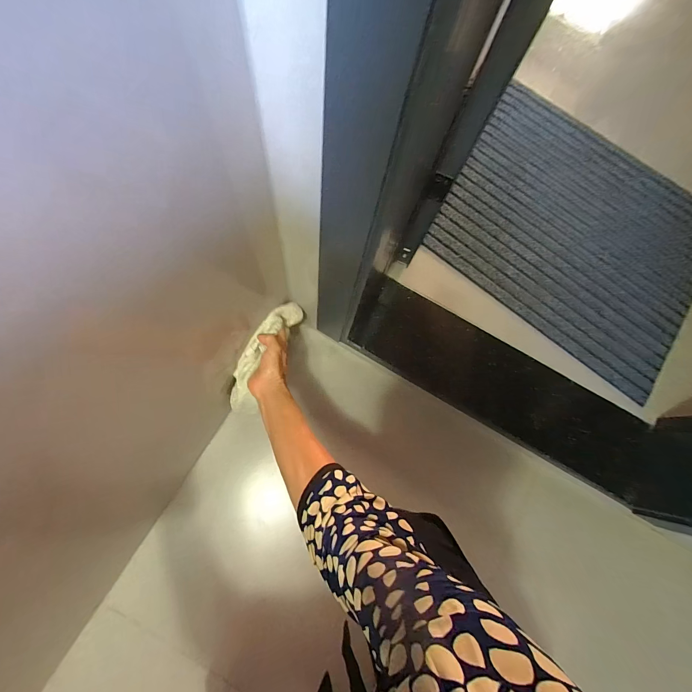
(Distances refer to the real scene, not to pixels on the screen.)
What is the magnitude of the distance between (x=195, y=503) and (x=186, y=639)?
20.9 cm

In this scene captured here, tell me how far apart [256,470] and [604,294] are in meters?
0.86

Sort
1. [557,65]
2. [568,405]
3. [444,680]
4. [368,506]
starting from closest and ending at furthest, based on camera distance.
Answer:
1. [444,680]
2. [368,506]
3. [568,405]
4. [557,65]

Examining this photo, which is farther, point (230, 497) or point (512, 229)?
point (512, 229)

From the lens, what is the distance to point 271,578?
23.39 inches

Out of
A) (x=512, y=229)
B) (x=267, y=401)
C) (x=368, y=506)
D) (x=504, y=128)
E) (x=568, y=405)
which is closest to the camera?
(x=368, y=506)

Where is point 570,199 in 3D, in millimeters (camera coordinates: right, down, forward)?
(550, -358, 804)

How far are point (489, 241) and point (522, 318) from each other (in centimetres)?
18.9

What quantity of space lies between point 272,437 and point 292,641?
419 millimetres

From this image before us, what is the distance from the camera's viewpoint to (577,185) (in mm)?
786

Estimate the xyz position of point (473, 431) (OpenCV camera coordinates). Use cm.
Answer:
(27.4, 18.3, 70.5)

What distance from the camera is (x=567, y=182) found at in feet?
2.62

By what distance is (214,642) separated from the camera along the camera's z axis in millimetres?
561

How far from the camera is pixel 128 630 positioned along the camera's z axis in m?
0.55

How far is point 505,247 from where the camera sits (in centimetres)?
73.9

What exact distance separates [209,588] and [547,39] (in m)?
1.67

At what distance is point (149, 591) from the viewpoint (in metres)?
0.57

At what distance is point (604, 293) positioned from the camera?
0.76m

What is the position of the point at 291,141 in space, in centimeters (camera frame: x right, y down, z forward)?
(-4.5, -16.9, 27.2)

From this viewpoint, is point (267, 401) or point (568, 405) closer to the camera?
point (267, 401)

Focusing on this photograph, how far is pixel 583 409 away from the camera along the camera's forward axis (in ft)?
2.19

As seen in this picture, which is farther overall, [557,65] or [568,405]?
[557,65]

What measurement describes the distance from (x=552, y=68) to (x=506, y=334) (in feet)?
3.00
